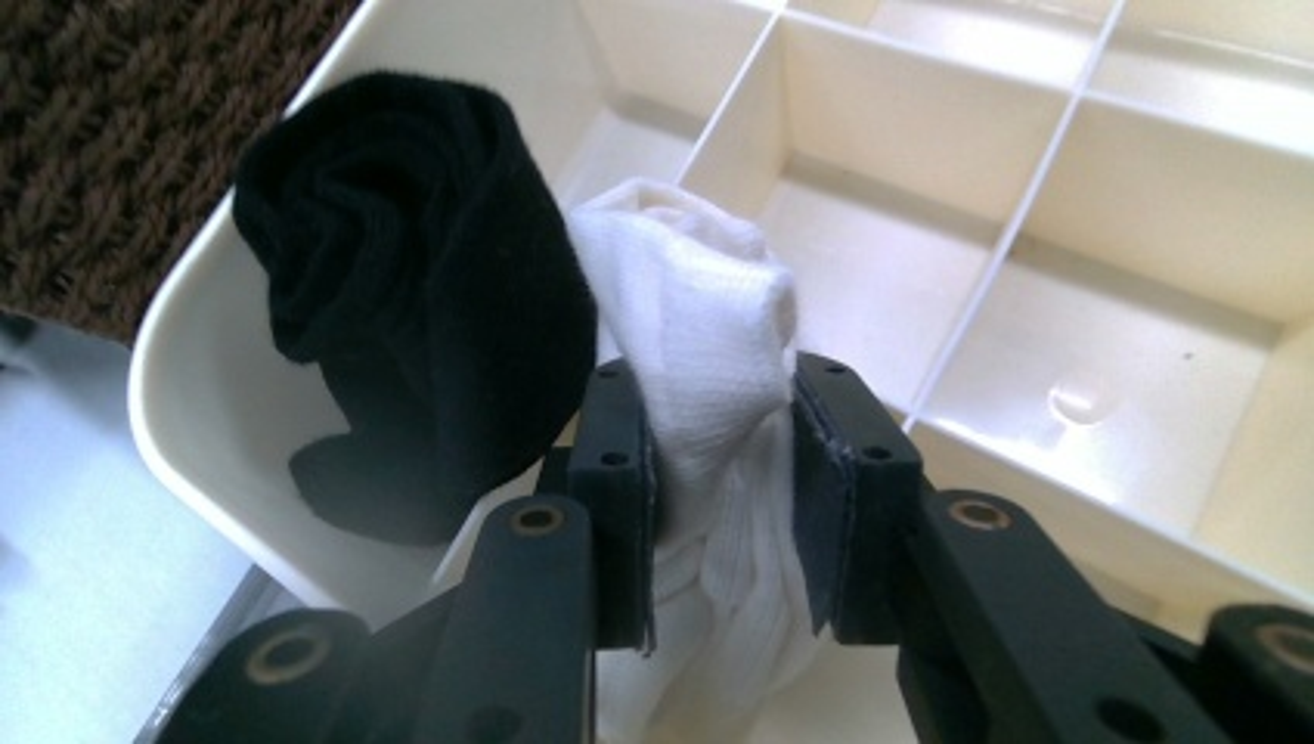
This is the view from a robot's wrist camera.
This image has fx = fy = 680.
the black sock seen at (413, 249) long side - 7.8 cm
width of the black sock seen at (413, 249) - 4.9 cm
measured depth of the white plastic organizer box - 15.1 cm
